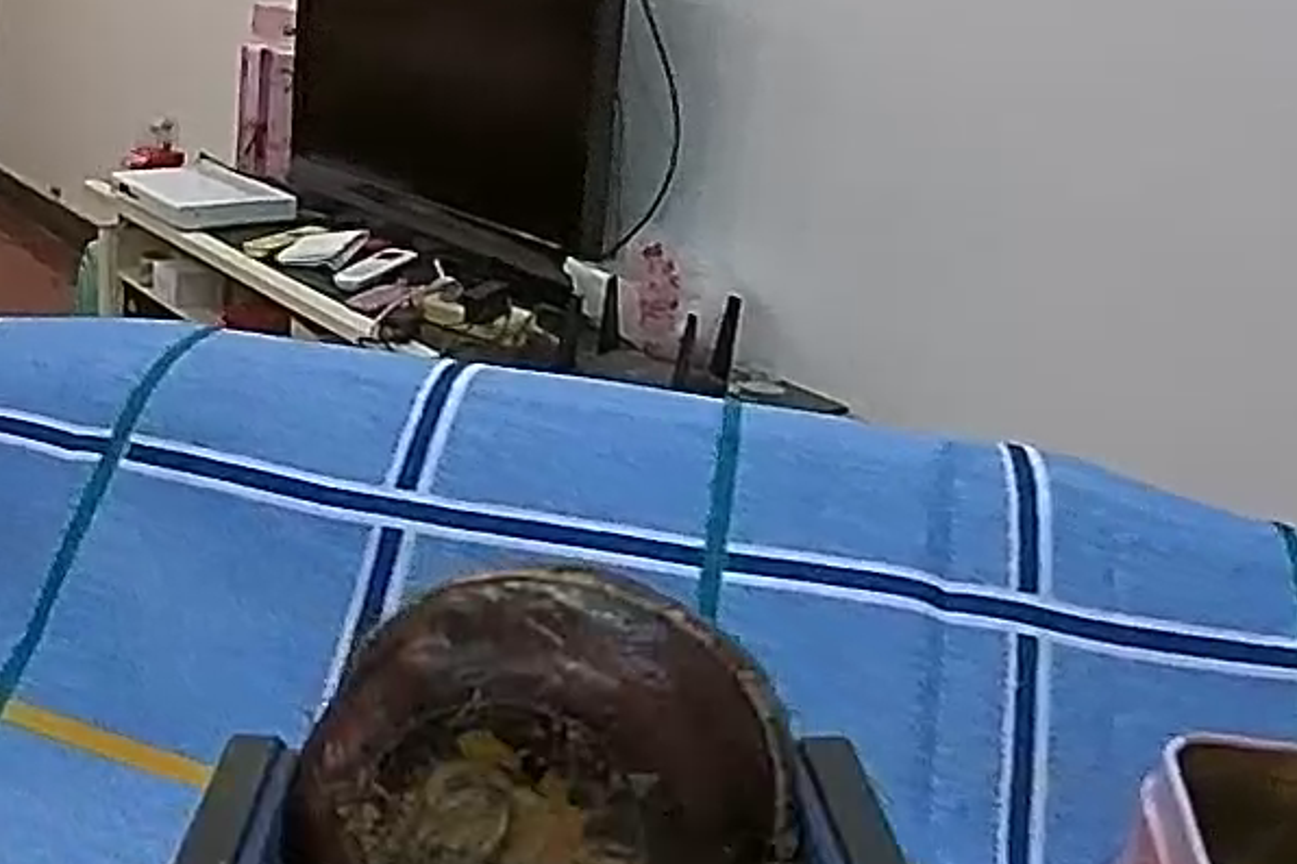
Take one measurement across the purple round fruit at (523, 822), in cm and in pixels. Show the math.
True size ≈ 4.2 cm
Opposite edges: (286, 822), (797, 822)
Size in the image = 797 - 286 = 511 px
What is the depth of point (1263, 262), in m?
1.193
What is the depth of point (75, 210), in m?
3.597
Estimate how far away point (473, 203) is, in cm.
193.4
